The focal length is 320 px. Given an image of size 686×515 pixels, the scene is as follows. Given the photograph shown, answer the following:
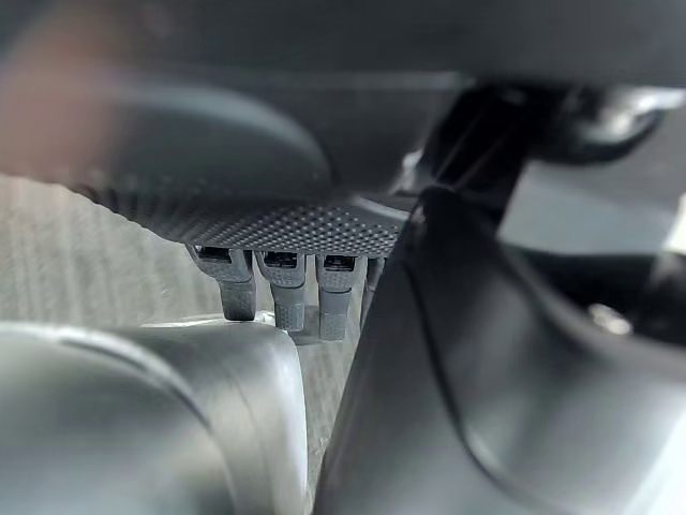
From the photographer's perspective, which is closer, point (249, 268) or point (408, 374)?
point (408, 374)

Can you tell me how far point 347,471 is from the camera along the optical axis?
0.07m

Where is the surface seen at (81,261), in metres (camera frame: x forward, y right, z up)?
(0.518, -0.441, 0.014)

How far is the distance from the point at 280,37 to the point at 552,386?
0.06 metres

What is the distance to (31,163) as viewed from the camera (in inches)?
2.44

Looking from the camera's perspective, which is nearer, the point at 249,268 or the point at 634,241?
the point at 634,241

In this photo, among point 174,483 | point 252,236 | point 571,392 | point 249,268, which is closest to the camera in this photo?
point 571,392

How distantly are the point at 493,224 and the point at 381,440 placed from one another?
4.5 centimetres

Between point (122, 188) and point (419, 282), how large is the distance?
6.5 cm

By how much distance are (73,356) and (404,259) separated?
7.4 centimetres

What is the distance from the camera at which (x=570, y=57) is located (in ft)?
0.14

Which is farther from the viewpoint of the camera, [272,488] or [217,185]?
[272,488]

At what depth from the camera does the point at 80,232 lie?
52.1 cm

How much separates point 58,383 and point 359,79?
0.11 meters

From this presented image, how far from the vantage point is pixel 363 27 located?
0.04m

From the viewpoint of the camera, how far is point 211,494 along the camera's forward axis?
0.242ft

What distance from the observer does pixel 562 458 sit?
4.8 centimetres

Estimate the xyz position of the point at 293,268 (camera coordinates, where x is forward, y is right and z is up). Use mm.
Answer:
(122, -24, 1)

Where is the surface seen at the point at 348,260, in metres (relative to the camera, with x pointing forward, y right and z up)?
(0.117, -0.003, 0.004)

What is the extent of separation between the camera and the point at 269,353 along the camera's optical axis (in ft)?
0.39

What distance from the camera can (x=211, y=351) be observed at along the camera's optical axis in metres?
0.10

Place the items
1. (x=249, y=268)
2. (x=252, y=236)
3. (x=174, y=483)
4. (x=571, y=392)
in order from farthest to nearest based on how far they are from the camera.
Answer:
1. (x=249, y=268)
2. (x=252, y=236)
3. (x=174, y=483)
4. (x=571, y=392)

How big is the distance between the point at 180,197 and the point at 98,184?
16 millimetres
